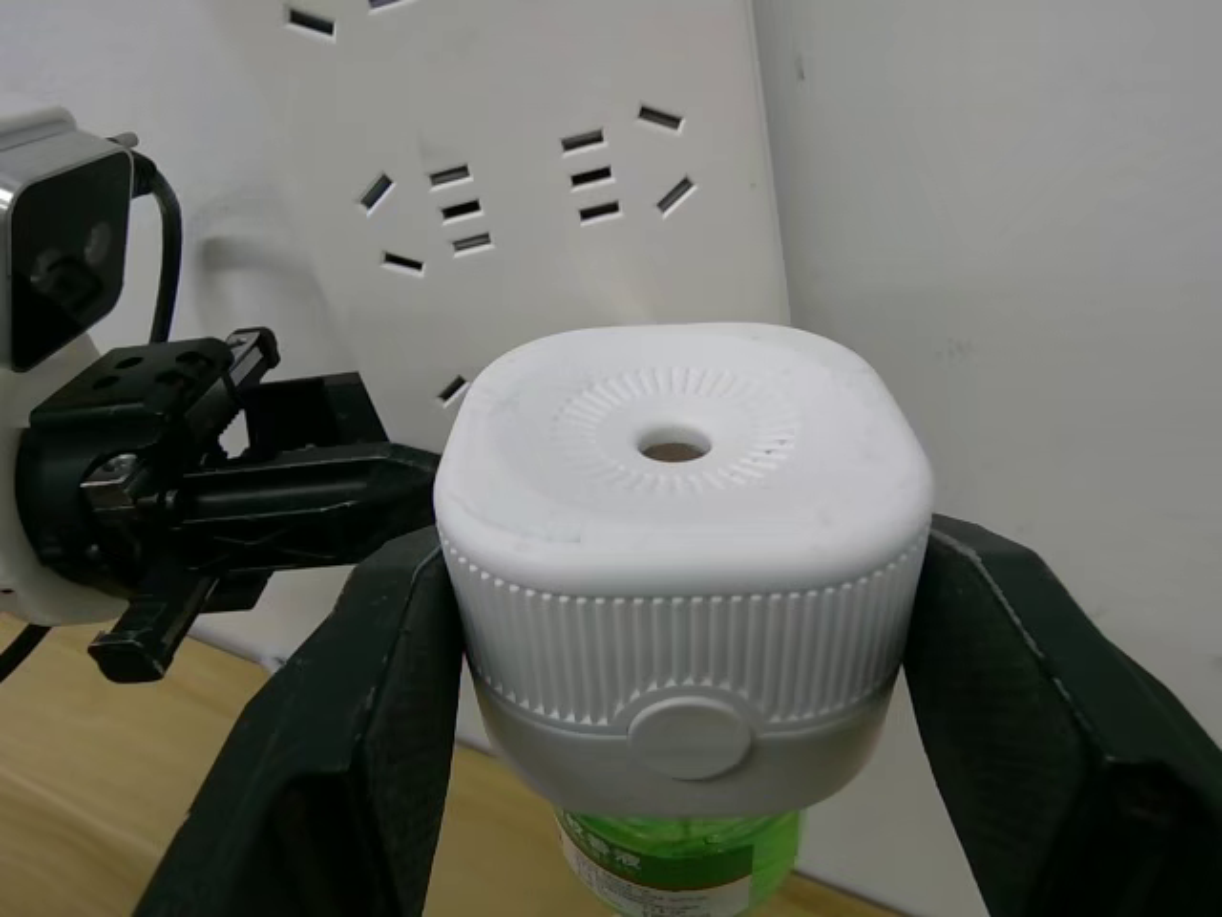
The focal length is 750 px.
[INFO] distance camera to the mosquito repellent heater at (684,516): 7.4 cm
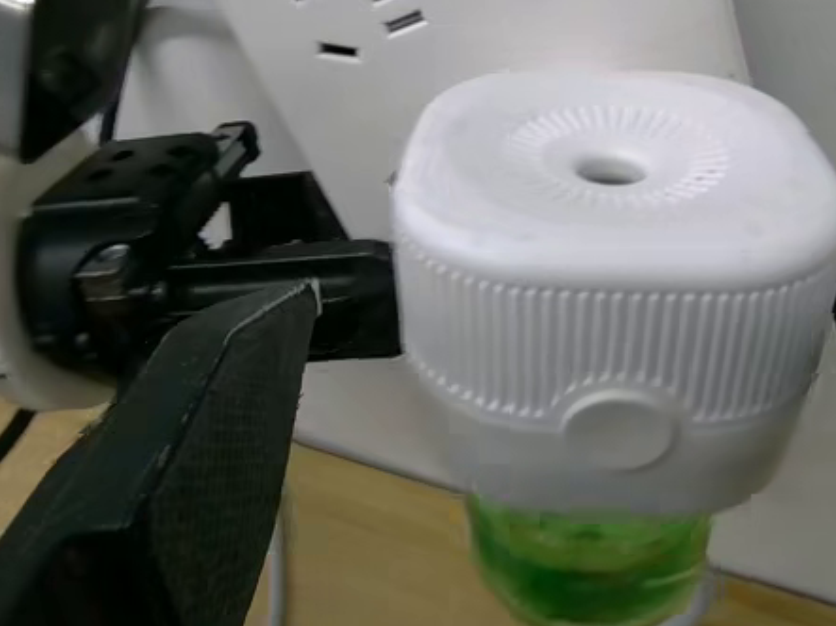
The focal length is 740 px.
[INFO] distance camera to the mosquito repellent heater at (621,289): 7.7 cm
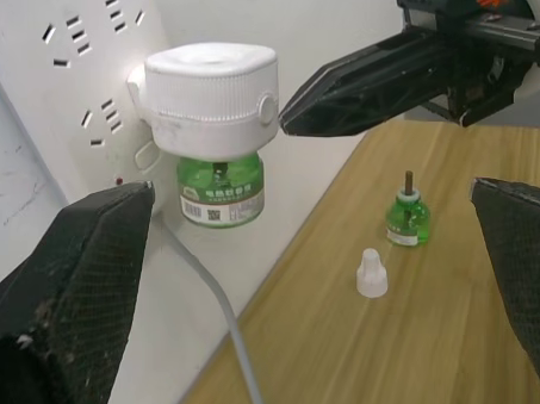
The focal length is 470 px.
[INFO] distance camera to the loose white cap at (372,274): 41.1 cm
